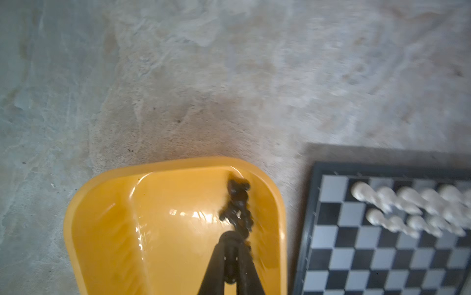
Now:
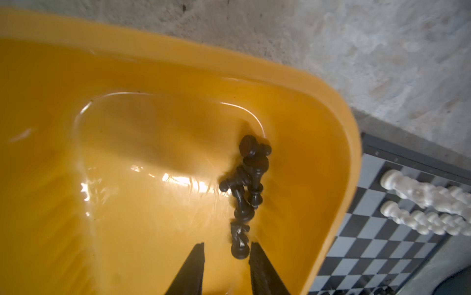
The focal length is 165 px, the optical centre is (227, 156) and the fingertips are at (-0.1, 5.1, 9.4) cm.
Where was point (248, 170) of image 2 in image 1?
[234, 203]
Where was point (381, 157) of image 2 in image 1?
[344, 175]
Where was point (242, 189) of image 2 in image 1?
[235, 217]
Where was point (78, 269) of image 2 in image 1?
[136, 286]
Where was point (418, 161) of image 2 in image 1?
[384, 172]
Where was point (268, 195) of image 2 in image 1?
[256, 219]
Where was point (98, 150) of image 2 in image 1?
[143, 205]
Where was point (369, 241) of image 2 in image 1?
[372, 250]
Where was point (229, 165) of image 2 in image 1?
[224, 201]
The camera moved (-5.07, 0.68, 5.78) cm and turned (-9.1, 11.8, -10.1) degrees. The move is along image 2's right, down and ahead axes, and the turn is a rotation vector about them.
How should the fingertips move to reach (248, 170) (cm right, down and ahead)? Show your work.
In image 1: (234, 203)
Lens distortion: small
Without the rotation = (234, 203) rotated by (9.1, -11.8, 10.1) degrees = (194, 174)
Parallax in x = 194 − 248 = -54 px
Pixels from centre = 194 − 227 = -33 px
Depth = (focal length × move right − pixels from centre × move ahead) / parallax = (165 × (-5.07) − (-33) × 5.78) / (-54) = (-836.55 − (-190.74)) / (-54) = -645.81 / (-54) = 12.0 cm
Right of the camera = (x − centre x) × depth / focal length = (248 − 227) × 12.0 / 165 = 1.5 cm
Down from the camera = (y − centre y) × depth / focal length = (170 − 156) × 12.0 / 165 = 1.0 cm
From the fingertips = (right, down, depth) − fingertips = (1.5, 1.0, 12.0) − (-0.1, 5.1, 9.4) = (1.6, -4.1, 2.6) cm
Is that point where the fingertips would close? no
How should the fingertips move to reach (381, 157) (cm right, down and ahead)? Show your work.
In image 1: (344, 175)
Lens distortion: small
Without the rotation = (344, 175) rotated by (9.1, -11.8, 10.1) degrees = (296, 163)
Parallax in x = 296 − 381 = -85 px
Pixels from centre = 296 − 227 = 69 px
Depth = (focal length × move right − pixels from centre × move ahead) / parallax = (165 × (-5.07) − 69 × 5.78) / (-85) = (-836.55 − 398.82) / (-85) = -1235.37 / (-85) = 14.5 cm
Right of the camera = (x − centre x) × depth / focal length = (381 − 227) × 14.5 / 165 = 13.5 cm
Down from the camera = (y − centre y) × depth / focal length = (157 − 156) × 14.5 / 165 = 0.1 cm
From the fingertips = (right, down, depth) − fingertips = (13.5, 0.1, 14.5) − (-0.1, 5.1, 9.4) = (13.6, -5.0, 5.1) cm
Is that point where the fingertips would close? no
